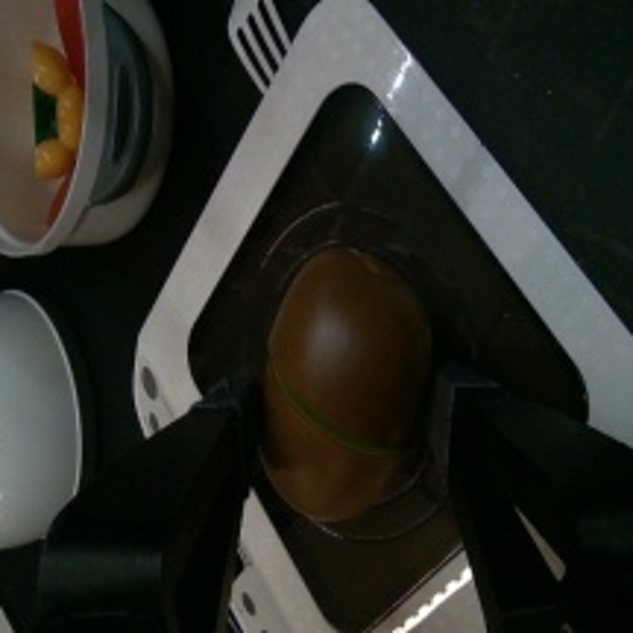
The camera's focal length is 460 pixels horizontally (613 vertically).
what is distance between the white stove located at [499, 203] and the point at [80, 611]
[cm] around 13.9 cm
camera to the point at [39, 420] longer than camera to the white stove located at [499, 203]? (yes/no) yes
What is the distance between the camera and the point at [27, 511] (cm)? around 24.7 cm
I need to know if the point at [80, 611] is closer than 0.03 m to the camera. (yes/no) no
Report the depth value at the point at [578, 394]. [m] around 0.140 m
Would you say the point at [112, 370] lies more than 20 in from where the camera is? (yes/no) no
